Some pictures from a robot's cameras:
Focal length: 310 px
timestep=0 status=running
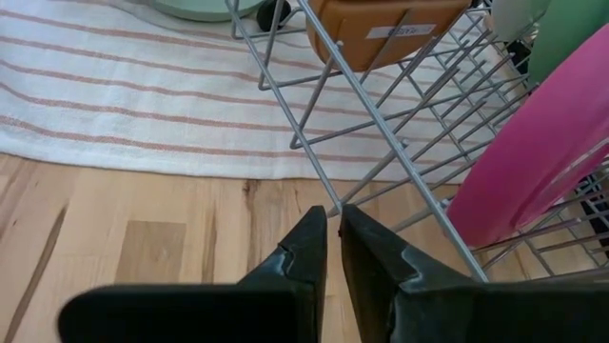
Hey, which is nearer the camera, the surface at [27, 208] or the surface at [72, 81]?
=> The surface at [27, 208] is nearer.
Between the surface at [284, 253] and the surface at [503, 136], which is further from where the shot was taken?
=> The surface at [503, 136] is the more distant one.
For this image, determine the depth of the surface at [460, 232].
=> About 207 mm from the camera.
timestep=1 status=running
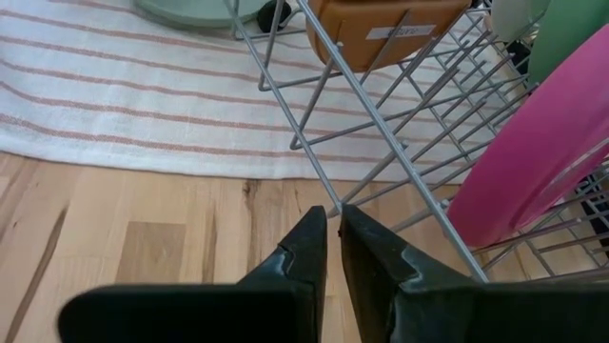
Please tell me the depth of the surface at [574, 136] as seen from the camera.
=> Roughly 163 mm from the viewpoint.
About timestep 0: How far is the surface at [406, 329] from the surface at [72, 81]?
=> I get 348 mm.
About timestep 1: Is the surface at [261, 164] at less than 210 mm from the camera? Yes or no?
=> no
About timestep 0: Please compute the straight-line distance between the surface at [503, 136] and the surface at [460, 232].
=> My estimate is 74 mm.
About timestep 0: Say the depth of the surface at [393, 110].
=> Maybe 389 mm.
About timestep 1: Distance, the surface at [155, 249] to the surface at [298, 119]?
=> My estimate is 189 mm.
